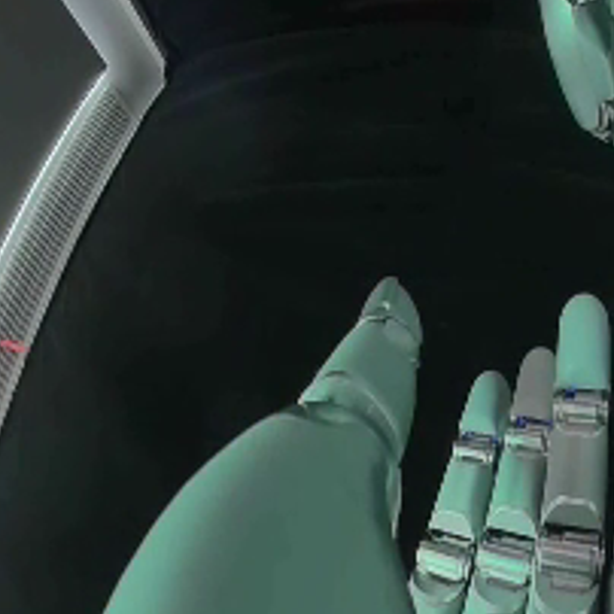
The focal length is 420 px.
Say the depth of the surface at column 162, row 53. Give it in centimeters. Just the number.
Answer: 139.0
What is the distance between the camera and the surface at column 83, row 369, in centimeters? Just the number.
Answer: 94.3
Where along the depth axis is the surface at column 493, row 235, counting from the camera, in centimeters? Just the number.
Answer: 62.1
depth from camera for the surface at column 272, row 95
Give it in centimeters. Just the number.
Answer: 102.8
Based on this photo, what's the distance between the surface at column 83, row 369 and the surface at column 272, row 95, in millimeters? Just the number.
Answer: 693
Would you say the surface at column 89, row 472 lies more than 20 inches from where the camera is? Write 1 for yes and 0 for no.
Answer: 1
